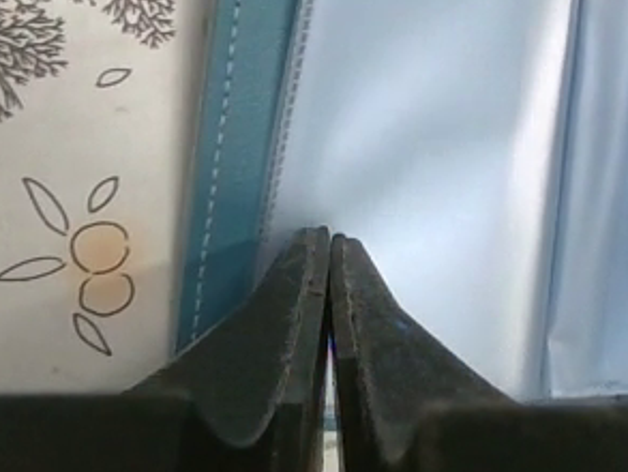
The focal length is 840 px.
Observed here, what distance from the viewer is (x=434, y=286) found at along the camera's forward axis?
0.536ft

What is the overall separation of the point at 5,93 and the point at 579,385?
0.13 metres

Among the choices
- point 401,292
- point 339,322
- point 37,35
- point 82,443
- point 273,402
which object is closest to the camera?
point 82,443

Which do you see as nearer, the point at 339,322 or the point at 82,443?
the point at 82,443

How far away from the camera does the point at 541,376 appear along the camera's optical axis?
0.585 ft

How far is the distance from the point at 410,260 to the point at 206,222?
1.58 inches

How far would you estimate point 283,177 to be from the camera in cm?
14.8

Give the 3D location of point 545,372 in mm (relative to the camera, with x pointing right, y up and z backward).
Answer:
(48, -28, -178)

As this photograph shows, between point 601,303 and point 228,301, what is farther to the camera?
point 601,303

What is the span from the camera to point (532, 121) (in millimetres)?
163

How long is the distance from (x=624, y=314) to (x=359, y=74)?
81 millimetres

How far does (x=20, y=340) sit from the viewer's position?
14.1 centimetres

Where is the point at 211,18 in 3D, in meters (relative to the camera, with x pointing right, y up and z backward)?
(-0.017, 0.037, -0.139)

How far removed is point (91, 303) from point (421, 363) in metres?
0.07

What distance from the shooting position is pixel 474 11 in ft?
0.51

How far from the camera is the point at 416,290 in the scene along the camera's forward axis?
163 millimetres

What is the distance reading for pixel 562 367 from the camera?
0.583 ft

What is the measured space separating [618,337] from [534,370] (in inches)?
0.82

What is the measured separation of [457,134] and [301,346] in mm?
77

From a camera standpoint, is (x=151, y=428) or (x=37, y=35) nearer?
(x=151, y=428)

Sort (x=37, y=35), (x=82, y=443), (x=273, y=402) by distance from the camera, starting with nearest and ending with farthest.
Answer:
(x=82, y=443) < (x=273, y=402) < (x=37, y=35)

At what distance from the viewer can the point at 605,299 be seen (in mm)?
178

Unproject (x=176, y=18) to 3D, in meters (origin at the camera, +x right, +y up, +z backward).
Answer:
(-0.023, 0.037, -0.139)
